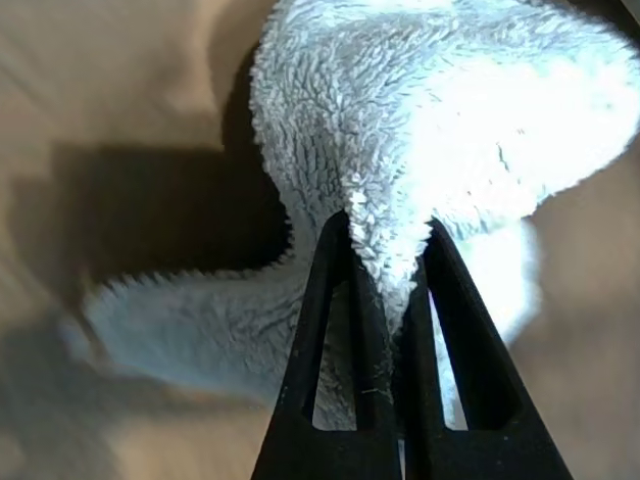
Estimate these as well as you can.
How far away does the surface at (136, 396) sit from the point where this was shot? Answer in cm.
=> In camera coordinates, the surface at (136, 396) has a depth of 22.4 cm.
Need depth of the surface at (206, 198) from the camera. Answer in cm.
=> The distance between the lens and the surface at (206, 198) is 21.1 cm.
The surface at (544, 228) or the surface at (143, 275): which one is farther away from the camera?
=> Checking the surface at (544, 228) against the surface at (143, 275), the farther from the camera turns out to be the surface at (544, 228).
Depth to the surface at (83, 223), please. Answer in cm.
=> The distance from the camera to the surface at (83, 223) is 19.9 cm.
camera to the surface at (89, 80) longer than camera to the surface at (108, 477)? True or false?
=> False
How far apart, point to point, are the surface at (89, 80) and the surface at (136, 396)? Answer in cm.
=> Measured in 3D, the distance from the surface at (89, 80) to the surface at (136, 396) is 10.4 cm.
